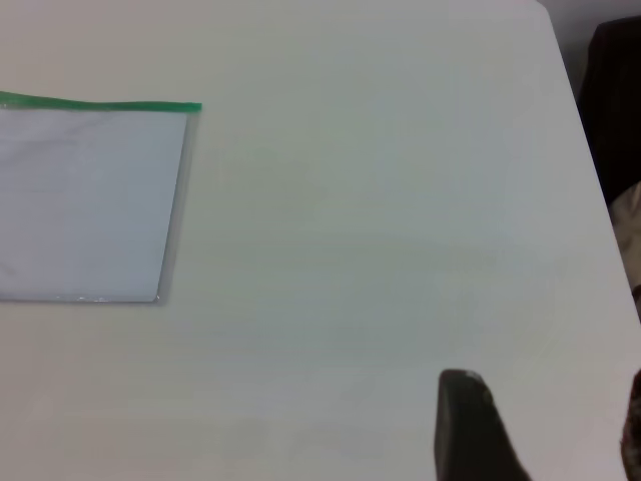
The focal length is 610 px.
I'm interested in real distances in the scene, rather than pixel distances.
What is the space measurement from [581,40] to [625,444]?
31.37 inches

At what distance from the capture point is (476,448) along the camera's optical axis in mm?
91

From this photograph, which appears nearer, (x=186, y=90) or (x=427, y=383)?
(x=427, y=383)

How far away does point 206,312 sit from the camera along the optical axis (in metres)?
0.52

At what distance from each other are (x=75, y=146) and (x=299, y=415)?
0.35m

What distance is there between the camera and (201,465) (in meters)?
0.46

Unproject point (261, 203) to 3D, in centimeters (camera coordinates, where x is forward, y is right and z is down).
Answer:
(57.9, -5.1, -4.0)

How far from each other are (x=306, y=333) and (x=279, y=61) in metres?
0.33

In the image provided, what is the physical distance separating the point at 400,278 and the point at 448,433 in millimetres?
445

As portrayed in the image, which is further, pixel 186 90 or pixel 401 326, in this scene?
pixel 186 90

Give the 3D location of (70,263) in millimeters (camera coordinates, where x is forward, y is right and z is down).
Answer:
(542, -216, 15)

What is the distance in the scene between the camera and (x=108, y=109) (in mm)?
640

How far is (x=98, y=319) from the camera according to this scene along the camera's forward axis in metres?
0.52

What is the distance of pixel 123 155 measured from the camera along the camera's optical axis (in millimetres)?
607

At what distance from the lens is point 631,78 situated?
100.8 cm

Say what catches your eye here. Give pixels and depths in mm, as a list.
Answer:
- bag (91, 200): 577 mm

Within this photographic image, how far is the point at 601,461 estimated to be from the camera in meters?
0.46
